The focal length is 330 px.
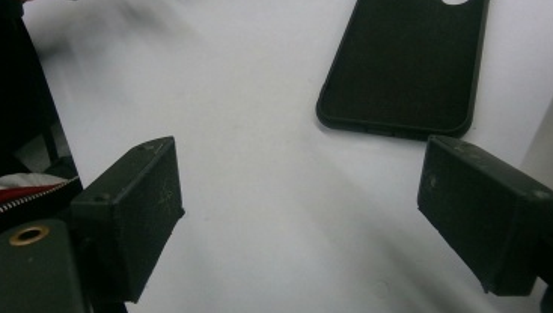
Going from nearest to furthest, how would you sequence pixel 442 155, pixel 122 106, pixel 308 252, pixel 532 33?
pixel 442 155 < pixel 308 252 < pixel 532 33 < pixel 122 106

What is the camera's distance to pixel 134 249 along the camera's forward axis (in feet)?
0.233

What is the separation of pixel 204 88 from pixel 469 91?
0.545ft

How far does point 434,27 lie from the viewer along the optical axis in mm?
197

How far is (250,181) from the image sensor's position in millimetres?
180

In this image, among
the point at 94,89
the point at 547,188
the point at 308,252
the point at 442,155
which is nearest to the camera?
the point at 547,188

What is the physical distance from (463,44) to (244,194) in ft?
0.484

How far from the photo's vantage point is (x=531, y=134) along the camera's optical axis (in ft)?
0.483

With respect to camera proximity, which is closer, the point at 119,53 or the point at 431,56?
the point at 431,56

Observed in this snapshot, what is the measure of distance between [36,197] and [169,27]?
0.177 metres

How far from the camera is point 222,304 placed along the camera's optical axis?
147 mm

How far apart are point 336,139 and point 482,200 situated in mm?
103

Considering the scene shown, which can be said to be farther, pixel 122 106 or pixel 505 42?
pixel 122 106

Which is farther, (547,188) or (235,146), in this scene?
(235,146)

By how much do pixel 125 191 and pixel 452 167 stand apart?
8.2 centimetres

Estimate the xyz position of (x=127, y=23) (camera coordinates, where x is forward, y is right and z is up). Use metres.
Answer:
(0.333, -0.151, 0.135)

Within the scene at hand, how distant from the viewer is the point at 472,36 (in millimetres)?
185

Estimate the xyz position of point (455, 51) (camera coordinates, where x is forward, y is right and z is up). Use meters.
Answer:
(0.182, 0.100, 0.058)

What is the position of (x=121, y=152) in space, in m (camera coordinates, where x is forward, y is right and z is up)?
(0.224, -0.106, 0.003)

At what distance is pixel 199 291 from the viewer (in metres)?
0.154

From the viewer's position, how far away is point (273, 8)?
0.867 ft

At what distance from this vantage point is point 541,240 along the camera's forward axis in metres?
0.068

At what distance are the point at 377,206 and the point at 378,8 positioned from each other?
0.473ft
